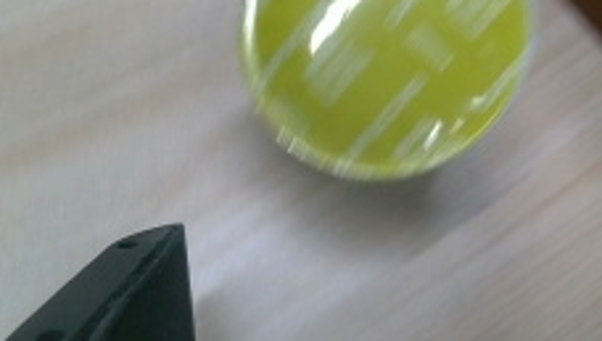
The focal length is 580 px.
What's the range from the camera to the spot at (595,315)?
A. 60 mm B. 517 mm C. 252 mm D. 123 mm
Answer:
D. 123 mm
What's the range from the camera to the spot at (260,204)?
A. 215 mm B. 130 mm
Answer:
B. 130 mm
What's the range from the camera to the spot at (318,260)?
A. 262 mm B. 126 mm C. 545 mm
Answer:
B. 126 mm
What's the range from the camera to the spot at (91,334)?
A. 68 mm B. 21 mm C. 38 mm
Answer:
A. 68 mm
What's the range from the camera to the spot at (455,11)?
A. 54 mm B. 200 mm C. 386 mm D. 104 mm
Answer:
D. 104 mm
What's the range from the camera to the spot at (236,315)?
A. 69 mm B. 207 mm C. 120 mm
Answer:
C. 120 mm
